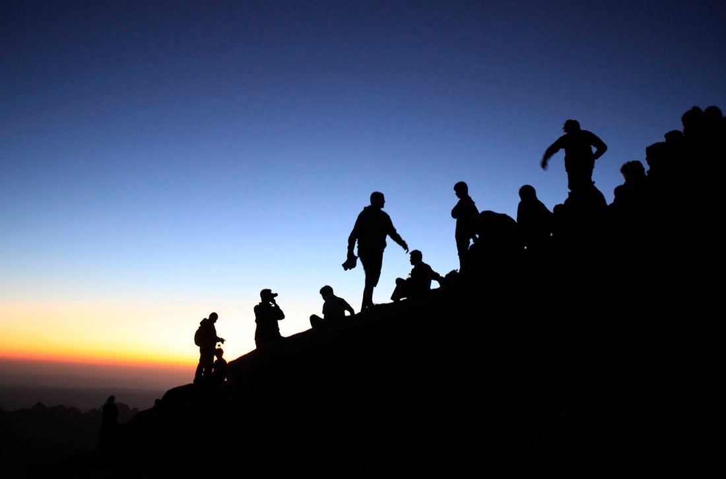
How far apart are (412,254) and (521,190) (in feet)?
11.4

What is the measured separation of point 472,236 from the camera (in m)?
9.46

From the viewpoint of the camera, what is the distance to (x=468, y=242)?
10.0 m

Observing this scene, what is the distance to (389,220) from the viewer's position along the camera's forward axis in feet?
34.8

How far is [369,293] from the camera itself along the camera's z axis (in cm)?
1080

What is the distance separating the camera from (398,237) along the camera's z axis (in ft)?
35.1

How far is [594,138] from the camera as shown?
8203 millimetres

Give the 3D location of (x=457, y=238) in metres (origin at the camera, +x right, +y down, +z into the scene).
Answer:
(2.32, -0.02, 10.07)

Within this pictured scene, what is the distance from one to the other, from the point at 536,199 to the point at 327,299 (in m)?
5.85

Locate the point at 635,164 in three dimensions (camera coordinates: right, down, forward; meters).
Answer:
(5.49, -1.51, 8.29)

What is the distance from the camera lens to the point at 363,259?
10430 millimetres

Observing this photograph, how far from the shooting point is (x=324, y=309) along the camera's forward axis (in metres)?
10.8

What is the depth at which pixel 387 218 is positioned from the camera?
417 inches

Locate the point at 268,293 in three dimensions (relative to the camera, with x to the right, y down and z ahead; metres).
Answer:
(-3.09, 1.79, 13.54)
